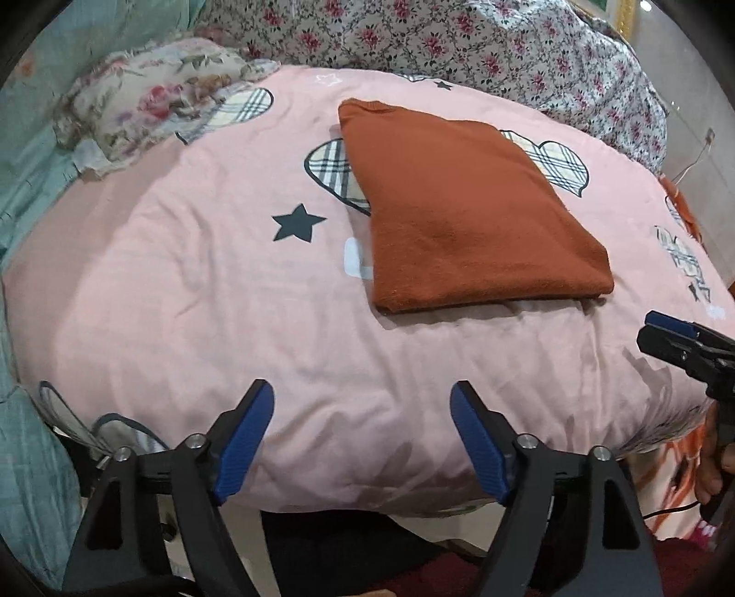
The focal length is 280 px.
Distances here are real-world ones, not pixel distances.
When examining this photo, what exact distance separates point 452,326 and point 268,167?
0.26 metres

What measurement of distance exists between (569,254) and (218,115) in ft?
1.83

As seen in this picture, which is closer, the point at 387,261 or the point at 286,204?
the point at 387,261

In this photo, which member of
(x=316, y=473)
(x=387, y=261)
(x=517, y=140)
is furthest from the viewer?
(x=517, y=140)

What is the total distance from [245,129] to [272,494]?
0.45 meters

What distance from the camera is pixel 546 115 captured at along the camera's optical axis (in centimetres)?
50.8

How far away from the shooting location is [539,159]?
1.329ft

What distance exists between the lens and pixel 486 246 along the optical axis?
0.653 feet

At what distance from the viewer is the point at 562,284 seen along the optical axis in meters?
0.20

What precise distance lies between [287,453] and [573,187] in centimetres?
54.5

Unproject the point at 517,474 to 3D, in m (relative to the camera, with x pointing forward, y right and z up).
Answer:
(0.060, 0.043, -0.047)

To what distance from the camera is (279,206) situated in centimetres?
24.0

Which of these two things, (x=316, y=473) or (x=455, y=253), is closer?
(x=316, y=473)

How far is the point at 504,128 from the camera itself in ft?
1.42

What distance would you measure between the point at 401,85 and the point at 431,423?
24.16 inches

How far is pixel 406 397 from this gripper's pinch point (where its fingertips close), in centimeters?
4.5

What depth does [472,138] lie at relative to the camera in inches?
12.01

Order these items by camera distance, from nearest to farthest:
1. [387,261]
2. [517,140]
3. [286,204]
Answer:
[387,261]
[286,204]
[517,140]

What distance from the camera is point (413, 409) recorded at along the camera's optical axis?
0.16m

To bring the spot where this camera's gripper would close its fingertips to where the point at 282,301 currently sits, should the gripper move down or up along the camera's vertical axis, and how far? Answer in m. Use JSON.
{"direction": "up", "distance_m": 0.039}

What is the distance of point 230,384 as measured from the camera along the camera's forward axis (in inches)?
6.07

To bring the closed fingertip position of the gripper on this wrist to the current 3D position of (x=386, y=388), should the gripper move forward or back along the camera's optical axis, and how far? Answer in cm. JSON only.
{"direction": "forward", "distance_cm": 3.2}

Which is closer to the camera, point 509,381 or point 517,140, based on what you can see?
point 509,381

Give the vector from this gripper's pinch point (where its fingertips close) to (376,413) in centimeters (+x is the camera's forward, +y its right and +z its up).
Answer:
(2.5, 0.9, -2.6)

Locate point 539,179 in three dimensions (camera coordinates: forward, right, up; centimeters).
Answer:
(26.5, 21.3, 15.4)

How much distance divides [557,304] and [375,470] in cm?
20.3

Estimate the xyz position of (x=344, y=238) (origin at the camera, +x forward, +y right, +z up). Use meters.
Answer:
(0.224, -0.014, 0.056)
